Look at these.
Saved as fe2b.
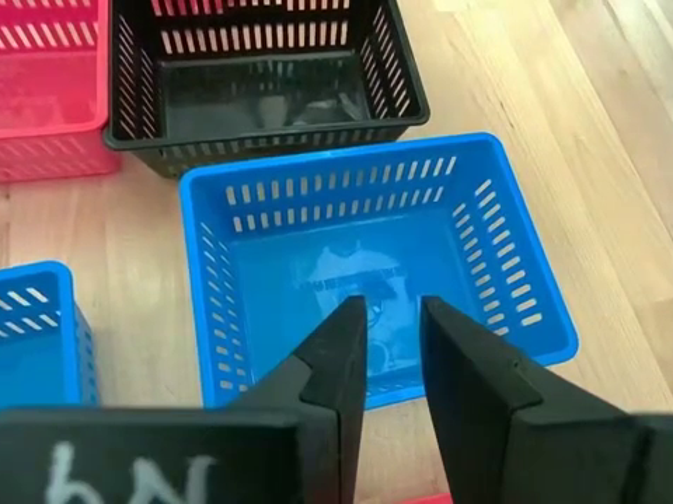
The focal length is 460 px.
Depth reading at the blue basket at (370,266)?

24.9 centimetres

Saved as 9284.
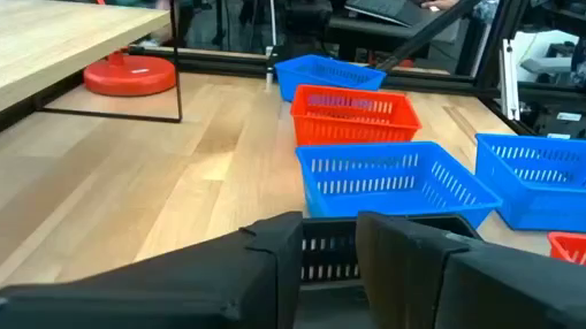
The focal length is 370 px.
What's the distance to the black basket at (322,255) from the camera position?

28.7 centimetres

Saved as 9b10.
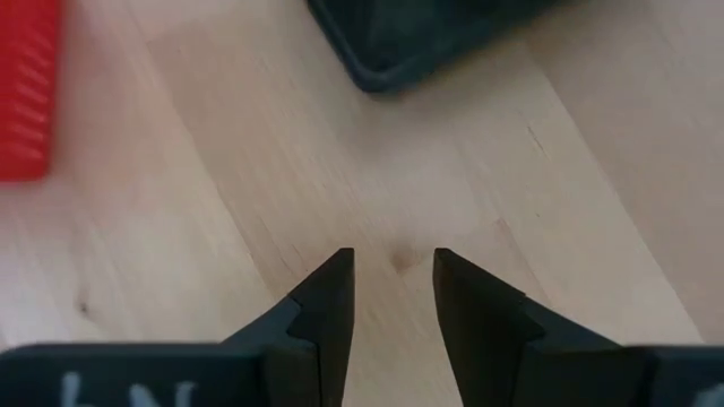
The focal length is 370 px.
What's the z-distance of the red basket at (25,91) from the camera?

12.9 centimetres

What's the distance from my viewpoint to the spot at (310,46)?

15.0 centimetres

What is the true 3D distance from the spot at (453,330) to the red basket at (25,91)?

16.3 centimetres

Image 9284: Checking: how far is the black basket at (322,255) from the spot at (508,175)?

22.2 centimetres

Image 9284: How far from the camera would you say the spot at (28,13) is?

39.5 centimetres

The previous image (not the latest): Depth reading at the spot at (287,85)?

67.9 centimetres

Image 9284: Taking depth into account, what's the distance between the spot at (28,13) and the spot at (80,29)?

10.4 centimetres

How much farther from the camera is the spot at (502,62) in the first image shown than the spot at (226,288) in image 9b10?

18.5 centimetres

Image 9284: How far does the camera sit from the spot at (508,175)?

37.4 centimetres

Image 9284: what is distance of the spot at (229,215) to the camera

37.7 centimetres

